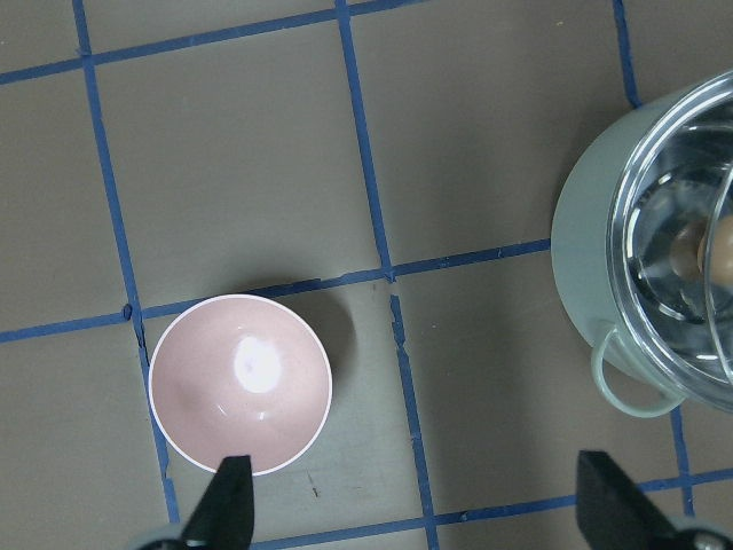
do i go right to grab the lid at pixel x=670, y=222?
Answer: yes
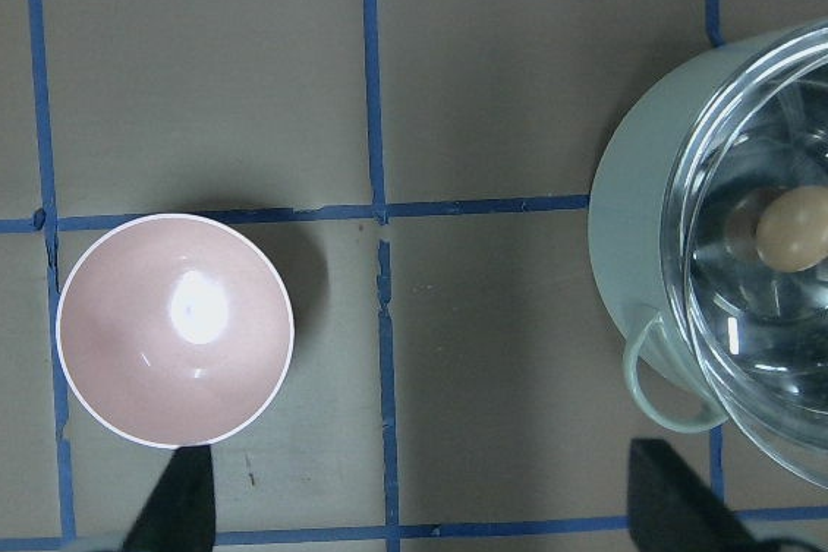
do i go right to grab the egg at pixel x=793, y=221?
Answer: yes
